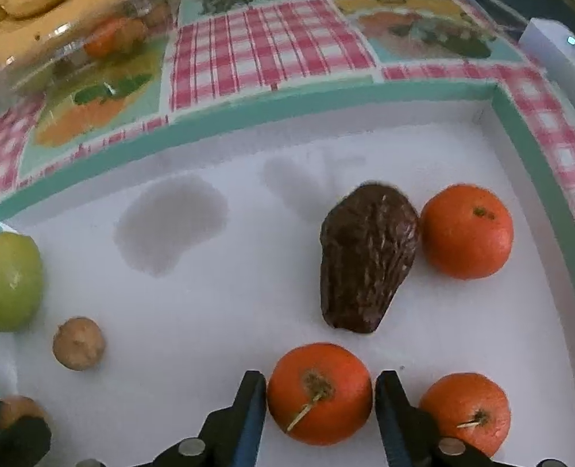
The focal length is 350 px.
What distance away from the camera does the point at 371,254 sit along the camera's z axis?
0.386 feet

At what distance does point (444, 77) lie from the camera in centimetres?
18.3

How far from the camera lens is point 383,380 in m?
0.10

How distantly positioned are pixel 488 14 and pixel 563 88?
0.346ft

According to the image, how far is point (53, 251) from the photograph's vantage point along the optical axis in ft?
0.55

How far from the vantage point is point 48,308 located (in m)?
0.15

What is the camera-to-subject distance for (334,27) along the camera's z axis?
0.22 meters

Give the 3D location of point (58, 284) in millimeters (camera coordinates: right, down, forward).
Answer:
(-123, 22, 158)

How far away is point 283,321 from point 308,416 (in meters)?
0.05

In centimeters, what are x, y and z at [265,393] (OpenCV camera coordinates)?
(-0.8, 5.3, 10.9)

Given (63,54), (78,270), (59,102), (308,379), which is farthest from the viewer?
(59,102)

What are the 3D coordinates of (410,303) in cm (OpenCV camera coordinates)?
(5.0, 2.8, 13.6)

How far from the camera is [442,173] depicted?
0.16m

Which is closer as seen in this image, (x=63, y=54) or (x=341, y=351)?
(x=341, y=351)

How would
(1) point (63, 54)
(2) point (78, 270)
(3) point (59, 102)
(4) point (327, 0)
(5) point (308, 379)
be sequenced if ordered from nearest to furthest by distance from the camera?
1. (5) point (308, 379)
2. (2) point (78, 270)
3. (1) point (63, 54)
4. (3) point (59, 102)
5. (4) point (327, 0)

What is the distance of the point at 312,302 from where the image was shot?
0.14 metres

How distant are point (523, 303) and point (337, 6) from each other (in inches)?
9.94

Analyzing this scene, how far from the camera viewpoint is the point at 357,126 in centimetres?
17.1

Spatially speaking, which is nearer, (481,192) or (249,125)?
(481,192)

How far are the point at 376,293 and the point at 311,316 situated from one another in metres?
0.03

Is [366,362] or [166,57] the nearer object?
[366,362]

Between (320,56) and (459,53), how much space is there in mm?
93

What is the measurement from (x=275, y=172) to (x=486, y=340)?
0.12 metres
